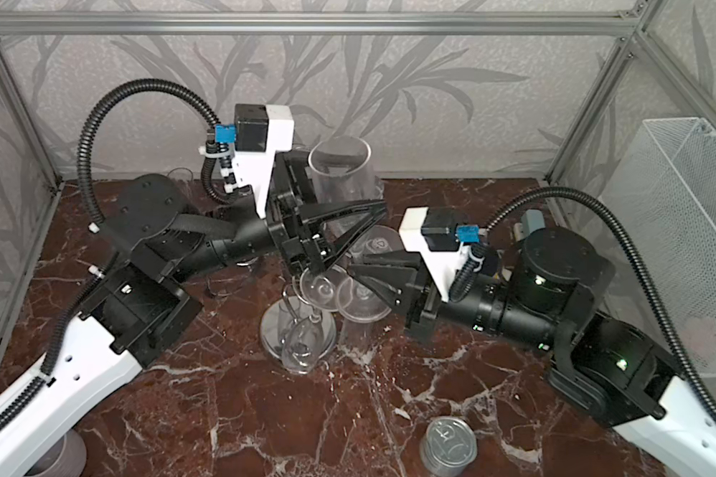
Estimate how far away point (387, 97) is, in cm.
112.1
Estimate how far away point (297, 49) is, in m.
1.033
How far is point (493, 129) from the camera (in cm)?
119.3
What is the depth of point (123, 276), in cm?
48.3
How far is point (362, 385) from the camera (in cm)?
91.7
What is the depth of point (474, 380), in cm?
92.6
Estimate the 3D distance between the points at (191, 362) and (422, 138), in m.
0.707
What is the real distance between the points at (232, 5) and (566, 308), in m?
0.770
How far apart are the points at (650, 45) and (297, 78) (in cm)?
63.9
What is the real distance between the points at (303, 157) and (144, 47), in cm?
66.0
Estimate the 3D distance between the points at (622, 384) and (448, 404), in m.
0.496
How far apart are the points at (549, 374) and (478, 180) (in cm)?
84.5
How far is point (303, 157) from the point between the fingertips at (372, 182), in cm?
7.0
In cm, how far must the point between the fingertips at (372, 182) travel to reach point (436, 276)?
10.5
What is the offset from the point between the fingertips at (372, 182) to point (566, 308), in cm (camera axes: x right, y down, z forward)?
15.6, 10.8, -3.9
